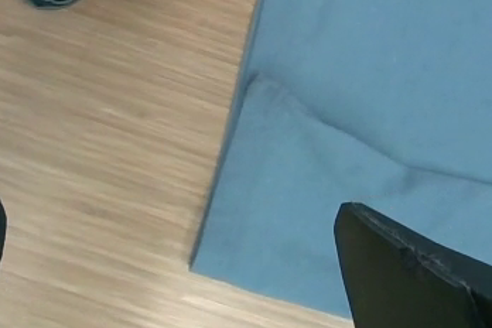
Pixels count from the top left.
- Along the line the hand is pointing, how far ahead of the fingertips does the teal cloth at pixel (448, 14) lie? A rough figure will do. Don't use digits.
- Twenty-two centimetres.
- Lateral offset, tool tip to the teal cloth at pixel (448, 14)? A rough figure will do. Don't use digits.
- Right eighteen centimetres.
